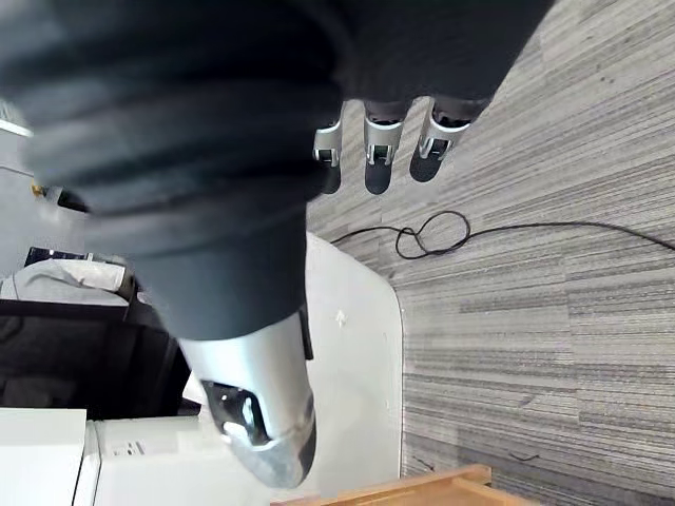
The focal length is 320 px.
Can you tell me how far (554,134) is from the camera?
623 millimetres

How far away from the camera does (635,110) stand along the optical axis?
52.2 cm

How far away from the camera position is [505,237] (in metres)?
0.649

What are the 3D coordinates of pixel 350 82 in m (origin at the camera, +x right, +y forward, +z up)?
(0.004, 0.063, 0.036)

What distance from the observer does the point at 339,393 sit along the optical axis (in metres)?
0.611

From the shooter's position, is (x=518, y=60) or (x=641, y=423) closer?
(x=641, y=423)

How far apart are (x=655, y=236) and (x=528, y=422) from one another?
1.131 feet

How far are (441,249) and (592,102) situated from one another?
387mm

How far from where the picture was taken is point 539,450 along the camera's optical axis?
0.508m

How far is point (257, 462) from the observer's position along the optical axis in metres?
0.063

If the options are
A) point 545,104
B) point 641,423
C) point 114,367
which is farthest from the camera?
point 114,367

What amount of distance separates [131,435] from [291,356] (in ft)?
1.934

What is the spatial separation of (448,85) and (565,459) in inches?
24.33

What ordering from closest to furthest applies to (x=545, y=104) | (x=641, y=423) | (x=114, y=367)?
1. (x=641, y=423)
2. (x=545, y=104)
3. (x=114, y=367)

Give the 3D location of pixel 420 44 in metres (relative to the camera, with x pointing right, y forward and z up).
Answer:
(0.018, 0.062, 0.043)

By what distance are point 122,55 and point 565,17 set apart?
95.9 centimetres

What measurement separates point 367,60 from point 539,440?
0.645 metres

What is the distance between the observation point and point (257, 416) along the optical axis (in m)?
0.059

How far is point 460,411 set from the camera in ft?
2.080

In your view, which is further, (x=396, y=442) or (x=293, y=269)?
(x=396, y=442)

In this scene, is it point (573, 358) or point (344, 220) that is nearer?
point (573, 358)

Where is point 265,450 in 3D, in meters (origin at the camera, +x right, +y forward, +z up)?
(-0.012, 0.061, -0.036)

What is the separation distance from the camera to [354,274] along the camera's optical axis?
0.759m
